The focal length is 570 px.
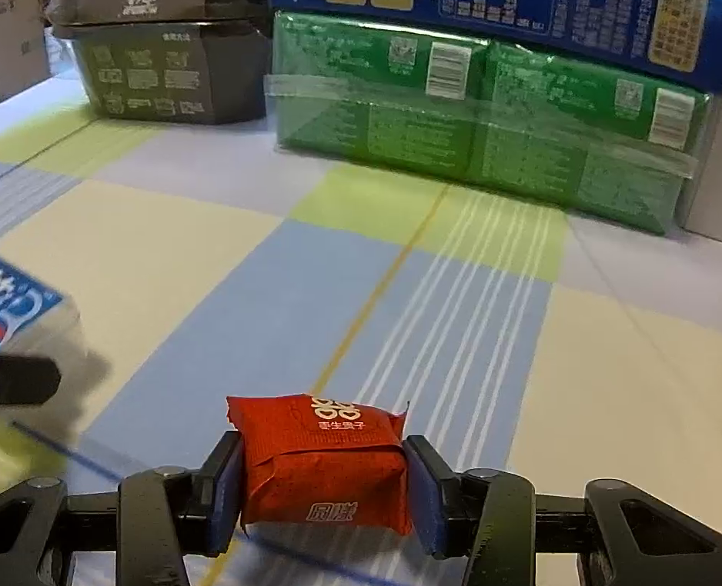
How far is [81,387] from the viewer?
0.204m

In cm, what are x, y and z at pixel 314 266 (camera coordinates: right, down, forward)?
(-2.2, -1.3, 27.3)

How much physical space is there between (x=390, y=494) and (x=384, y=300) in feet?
0.445

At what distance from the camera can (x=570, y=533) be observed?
86 millimetres

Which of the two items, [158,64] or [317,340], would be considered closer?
[317,340]

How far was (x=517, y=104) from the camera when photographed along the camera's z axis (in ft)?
0.977

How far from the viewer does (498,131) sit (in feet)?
1.025

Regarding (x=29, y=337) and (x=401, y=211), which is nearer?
(x=29, y=337)

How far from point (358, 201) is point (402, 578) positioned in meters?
0.217

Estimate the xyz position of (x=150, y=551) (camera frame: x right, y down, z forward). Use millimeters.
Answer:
(-28, 34, 68)

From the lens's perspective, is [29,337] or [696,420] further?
[696,420]

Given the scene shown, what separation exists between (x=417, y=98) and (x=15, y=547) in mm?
304

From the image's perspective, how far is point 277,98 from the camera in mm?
349

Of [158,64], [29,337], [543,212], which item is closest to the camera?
[29,337]

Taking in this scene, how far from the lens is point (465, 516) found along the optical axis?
0.093 meters

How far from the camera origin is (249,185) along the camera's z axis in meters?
0.333

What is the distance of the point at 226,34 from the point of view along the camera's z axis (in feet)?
1.134

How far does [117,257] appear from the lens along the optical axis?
10.69 inches

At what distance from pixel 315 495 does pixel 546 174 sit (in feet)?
0.839

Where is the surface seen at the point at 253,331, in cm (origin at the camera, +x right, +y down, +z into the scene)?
(-4.4, 1.6, 23.5)

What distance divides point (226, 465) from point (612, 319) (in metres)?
0.207

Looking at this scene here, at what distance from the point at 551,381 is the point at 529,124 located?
15.3cm

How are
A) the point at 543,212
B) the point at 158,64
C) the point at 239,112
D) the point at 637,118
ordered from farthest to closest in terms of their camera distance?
the point at 239,112, the point at 158,64, the point at 543,212, the point at 637,118
